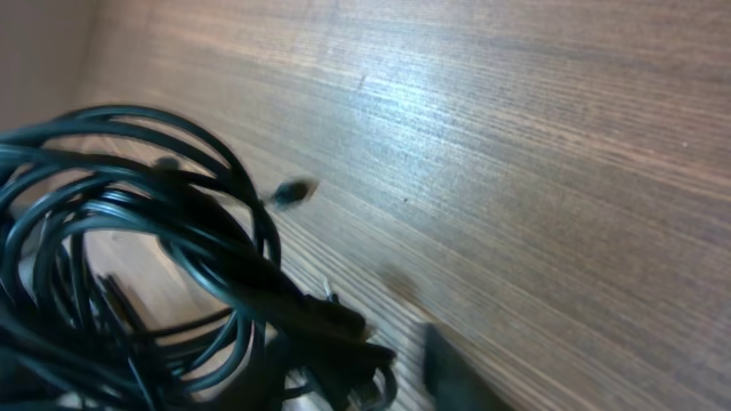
> Estimate the true distance between point 685,136 and point 688,215.
1) 2.1 cm 2) 1.1 cm 3) 3.9 cm
3
> what is the distance from camera to point 391,74 minus the distance to point 688,215
1) 11.1 cm 2) 6.7 cm
1
> Which is at less depth: point 234,71 or point 722,303?
1) point 722,303 2) point 234,71
1
